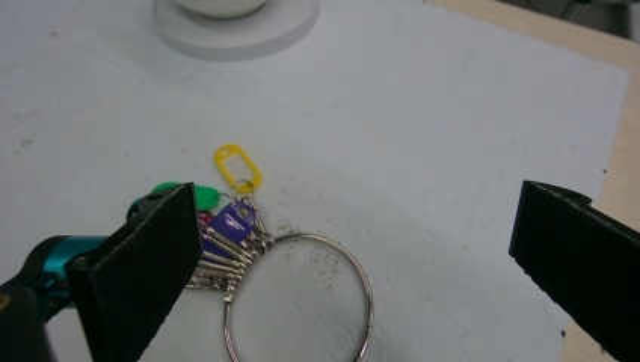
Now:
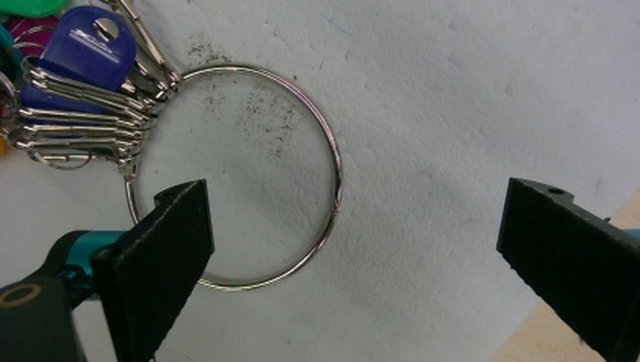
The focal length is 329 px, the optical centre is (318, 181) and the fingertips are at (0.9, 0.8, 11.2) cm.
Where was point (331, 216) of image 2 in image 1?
[366, 330]
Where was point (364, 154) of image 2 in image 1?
[385, 288]
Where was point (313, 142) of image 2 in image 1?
[351, 280]
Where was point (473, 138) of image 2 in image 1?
[452, 275]
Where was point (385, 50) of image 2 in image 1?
[390, 227]
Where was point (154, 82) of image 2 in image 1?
[258, 242]
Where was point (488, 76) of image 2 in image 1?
[451, 239]
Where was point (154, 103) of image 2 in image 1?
[256, 254]
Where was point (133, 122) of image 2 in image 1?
[241, 265]
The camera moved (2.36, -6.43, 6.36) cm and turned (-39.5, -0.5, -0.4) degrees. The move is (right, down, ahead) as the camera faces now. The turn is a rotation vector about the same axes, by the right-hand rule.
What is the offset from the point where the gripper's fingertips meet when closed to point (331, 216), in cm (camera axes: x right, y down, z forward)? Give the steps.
In image 1: (366, 330)
Lens distortion: small
Corrected for the turn = (366, 330) rotated by (39.5, 0.5, 0.4) degrees = (366, 92)
Shift in y = 92 - 216 = -124 px
Pixels from centre = 92 - 181 = -89 px
Depth = (focal length * move down - pixels from centre * move ahead) / shift = (329 * (-6.43) - (-89) * 6.36) / (-124) = (-2115.47 - (-566.04)) / (-124) = -1549.43 / (-124) = 12.5 cm
Right of the camera = (x - centre x) * depth / focal length = (331 - 318) * 12.5 / 329 = 0.5 cm
Down from the camera = (y - centre y) * depth / focal length = (216 - 181) * 12.5 / 329 = 1.3 cm
From the fingertips = (right, down, depth) - fingertips = (0.5, 1.3, 12.5) - (0.9, 0.8, 11.2) = (-0.4, 0.5, 1.3) cm
Between the fingers? maybe
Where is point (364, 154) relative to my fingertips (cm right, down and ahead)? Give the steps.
In image 1: (385, 288)
Lens distortion: small
Corrected for the turn = (385, 288) rotated by (39.5, 0.5, 0.4) degrees = (390, 52)
Shift in y = 52 - 154 = -102 px
Pixels from centre = 52 - 181 = -129 px
Depth = (focal length * move down - pixels from centre * move ahead) / shift = (329 * (-6.43) - (-129) * 6.36) / (-102) = (-2115.47 - (-820.44)) / (-102) = -1295.03 / (-102) = 12.7 cm
Right of the camera = (x - centre x) * depth / focal length = (364 - 318) * 12.7 / 329 = 1.8 cm
Down from the camera = (y - centre y) * depth / focal length = (154 - 181) * 12.7 / 329 = -1.0 cm
From the fingertips = (right, down, depth) - fingertips = (1.8, -1.0, 12.7) - (0.9, 0.8, 11.2) = (0.9, -1.8, 1.5) cm
Between the fingers? no
